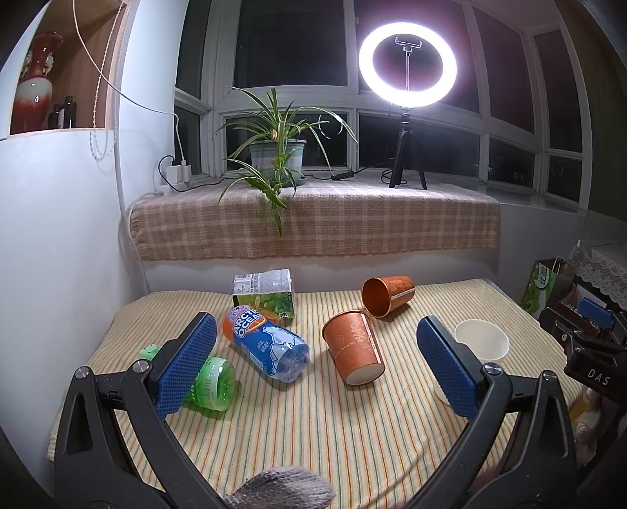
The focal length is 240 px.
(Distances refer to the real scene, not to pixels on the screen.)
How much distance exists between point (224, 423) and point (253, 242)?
1.137 ft

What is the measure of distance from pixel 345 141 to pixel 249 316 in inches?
42.90

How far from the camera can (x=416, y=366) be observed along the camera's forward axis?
0.290 metres

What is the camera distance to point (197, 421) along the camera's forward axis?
20.1 centimetres

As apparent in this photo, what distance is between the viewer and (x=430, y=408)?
219 millimetres

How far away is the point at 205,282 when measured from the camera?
506 mm

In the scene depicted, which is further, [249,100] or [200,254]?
[249,100]

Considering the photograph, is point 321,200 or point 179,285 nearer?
point 321,200

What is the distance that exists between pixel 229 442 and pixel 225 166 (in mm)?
1154

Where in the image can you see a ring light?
(407, 65)

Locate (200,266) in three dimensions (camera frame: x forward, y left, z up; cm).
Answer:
(49.4, 25.4, -4.0)

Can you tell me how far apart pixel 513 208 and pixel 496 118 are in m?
1.122

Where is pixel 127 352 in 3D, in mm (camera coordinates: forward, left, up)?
(278, 307, -171)

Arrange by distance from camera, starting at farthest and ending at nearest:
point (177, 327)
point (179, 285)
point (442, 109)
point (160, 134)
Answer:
1. point (442, 109)
2. point (160, 134)
3. point (179, 285)
4. point (177, 327)

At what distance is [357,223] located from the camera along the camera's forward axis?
0.481 m

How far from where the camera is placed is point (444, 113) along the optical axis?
3.549 feet

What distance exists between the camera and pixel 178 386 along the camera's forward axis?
0.067m

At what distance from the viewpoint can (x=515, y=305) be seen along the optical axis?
37.9 centimetres
